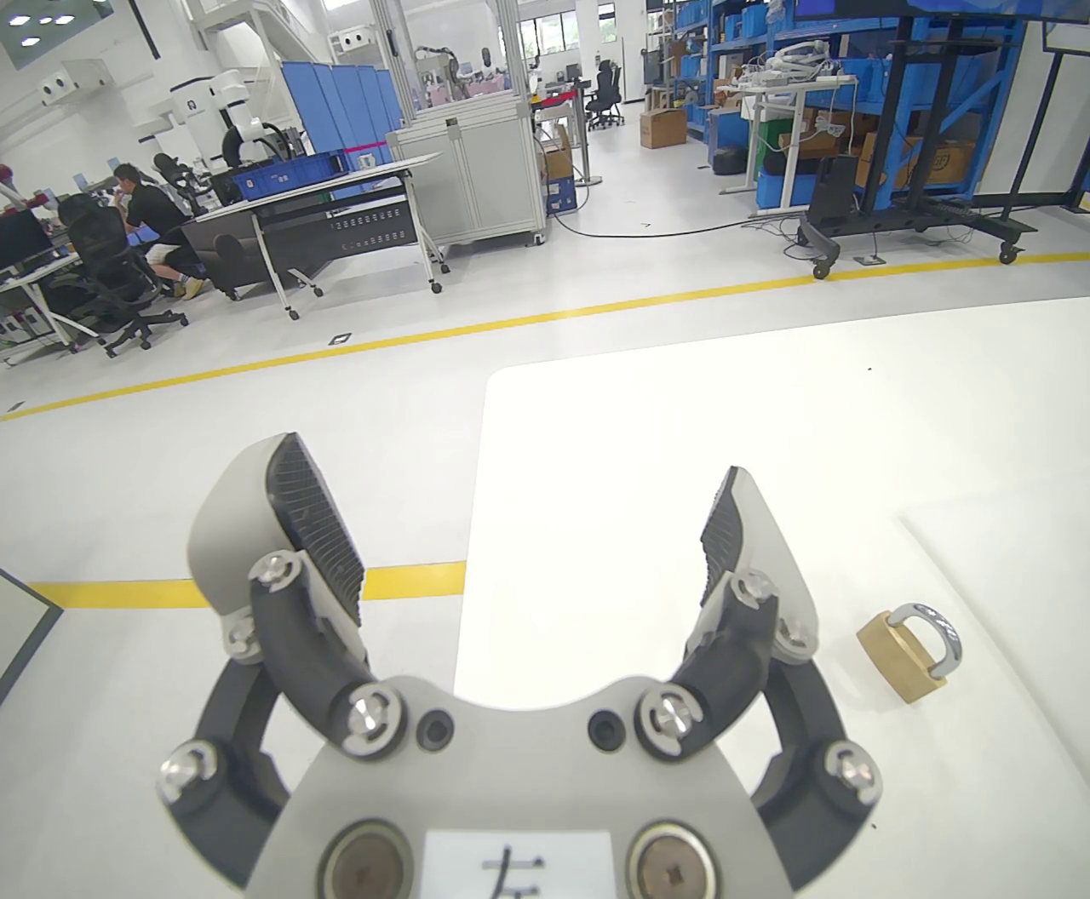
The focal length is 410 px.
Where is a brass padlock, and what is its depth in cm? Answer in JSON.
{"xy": [895, 650], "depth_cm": 21.7}
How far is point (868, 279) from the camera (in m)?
1.841
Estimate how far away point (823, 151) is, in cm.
237.5
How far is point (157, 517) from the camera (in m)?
1.485
